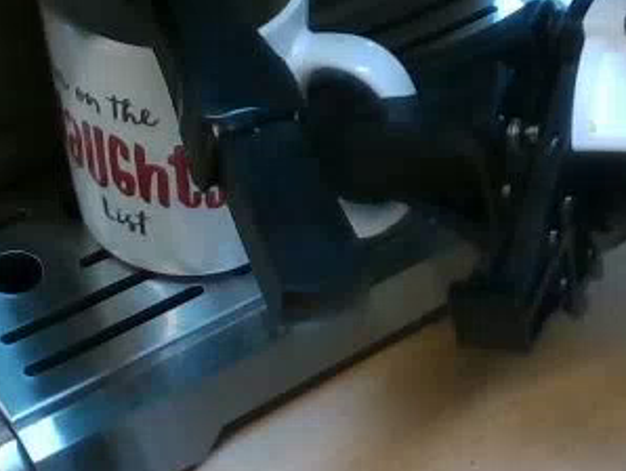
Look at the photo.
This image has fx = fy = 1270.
Looking at this photo, what's the depth of the white mug @ (114, 104)?
37.1 cm
How far is the white mug @ (114, 104) to the point at (517, 390)?
19.6 cm
Between the point at (366, 51) and the point at (408, 446), what's the distance?
14.9 cm
